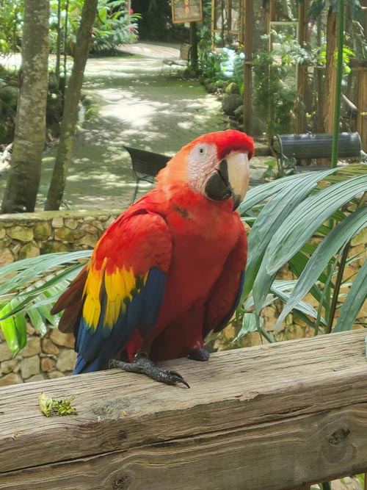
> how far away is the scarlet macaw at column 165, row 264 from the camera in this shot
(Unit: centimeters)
The camera is 150.7 centimeters from the scarlet macaw at column 165, row 264.
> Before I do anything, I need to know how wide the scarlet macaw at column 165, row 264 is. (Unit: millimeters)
I'd estimate 219 millimeters.
